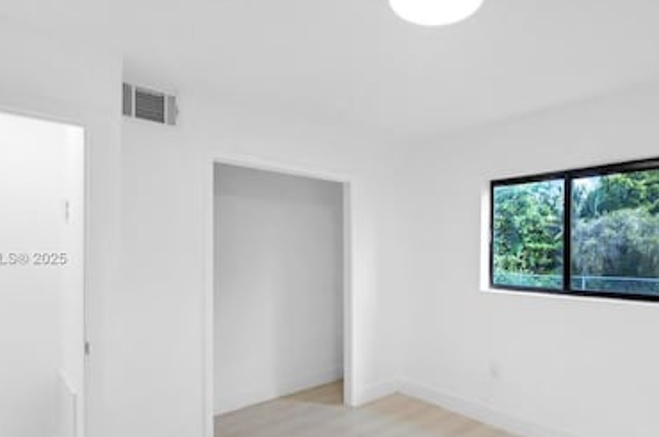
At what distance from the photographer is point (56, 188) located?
3.35 meters

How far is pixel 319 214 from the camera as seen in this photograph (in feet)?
15.4

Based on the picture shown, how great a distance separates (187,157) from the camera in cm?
307

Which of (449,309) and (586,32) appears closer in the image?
(586,32)

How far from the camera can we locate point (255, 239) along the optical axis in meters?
4.27

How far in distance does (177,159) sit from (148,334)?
111 cm

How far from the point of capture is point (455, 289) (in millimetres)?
3651

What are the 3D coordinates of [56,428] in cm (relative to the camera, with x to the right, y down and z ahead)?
(-181, 146, 321)

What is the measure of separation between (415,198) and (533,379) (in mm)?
1948

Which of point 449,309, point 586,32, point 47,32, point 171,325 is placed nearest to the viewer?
point 586,32

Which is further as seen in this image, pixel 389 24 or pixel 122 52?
pixel 122 52

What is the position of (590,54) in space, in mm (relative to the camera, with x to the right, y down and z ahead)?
(1411, -877, 2186)

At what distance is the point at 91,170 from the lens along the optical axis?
2478 millimetres

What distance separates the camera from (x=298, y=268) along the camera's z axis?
4.50 meters

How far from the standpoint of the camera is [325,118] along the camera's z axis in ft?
11.8

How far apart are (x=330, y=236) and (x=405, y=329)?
1317mm

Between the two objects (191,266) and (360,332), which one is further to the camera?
(360,332)

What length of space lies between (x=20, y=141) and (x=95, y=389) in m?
1.79

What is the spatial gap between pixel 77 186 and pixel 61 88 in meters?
0.52

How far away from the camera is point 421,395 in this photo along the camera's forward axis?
3839mm

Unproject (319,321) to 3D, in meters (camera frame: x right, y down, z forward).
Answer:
(-0.06, 1.12, 4.60)

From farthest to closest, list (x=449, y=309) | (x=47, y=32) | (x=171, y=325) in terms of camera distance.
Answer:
(x=449, y=309) > (x=171, y=325) > (x=47, y=32)

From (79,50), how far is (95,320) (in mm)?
1353
